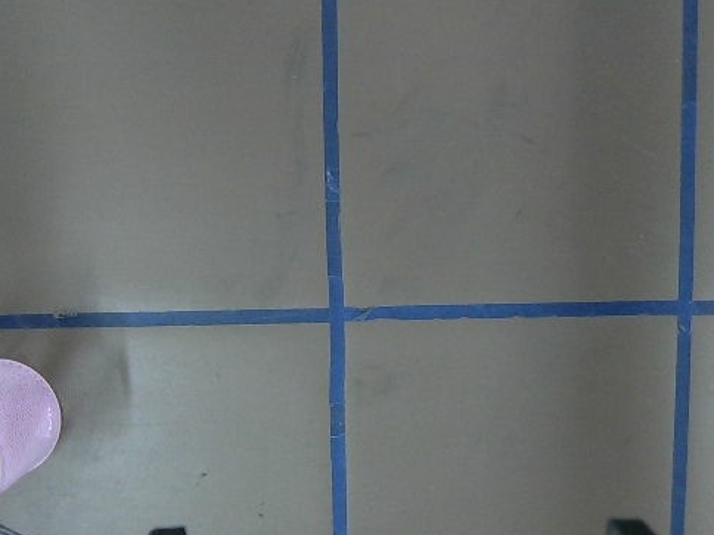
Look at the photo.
### Let me know the depth of the spot at pixel (83, 134).
~45.1 centimeters

### The spot at pixel (163, 134) from the spot at pixel (83, 134), distance?
~5.3 centimeters

### Find the depth of the spot at pixel (126, 342).
~46.1 centimeters

